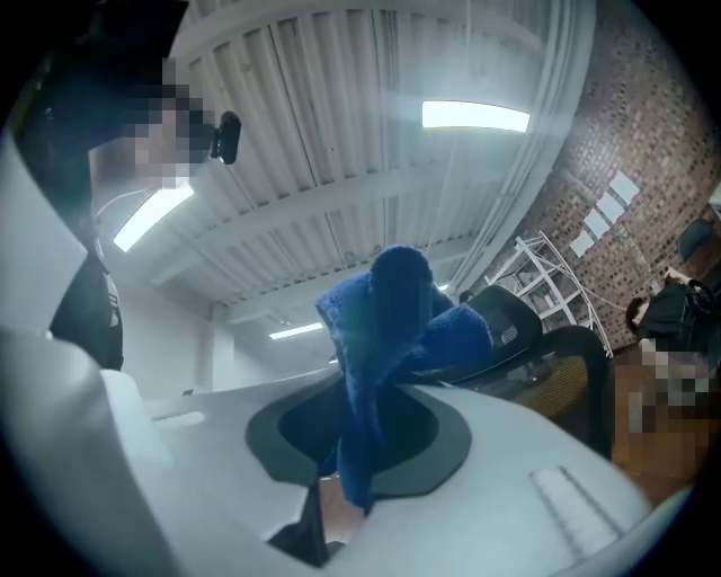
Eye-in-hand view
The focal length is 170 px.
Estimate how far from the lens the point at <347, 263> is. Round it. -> Depth: 10 feet.
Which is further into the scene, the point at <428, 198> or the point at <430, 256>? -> The point at <430, 256> lies farther out.
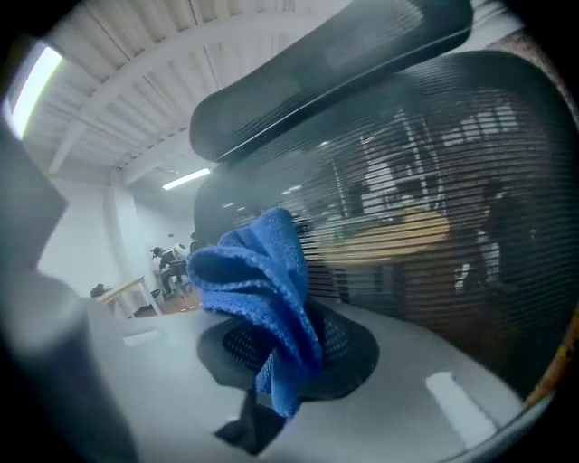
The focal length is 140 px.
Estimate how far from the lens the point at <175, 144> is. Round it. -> Depth: 6 feet.
